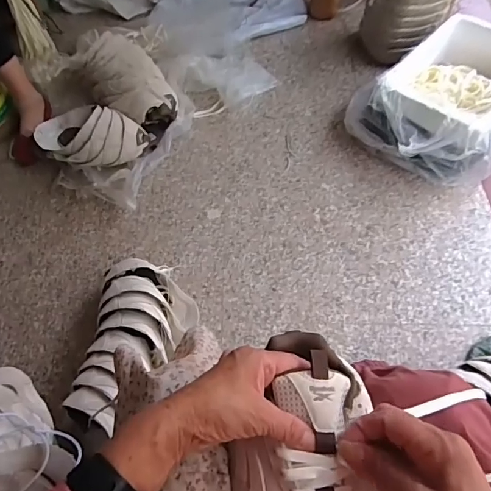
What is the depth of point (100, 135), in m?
1.02
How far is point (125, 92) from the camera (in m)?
1.07
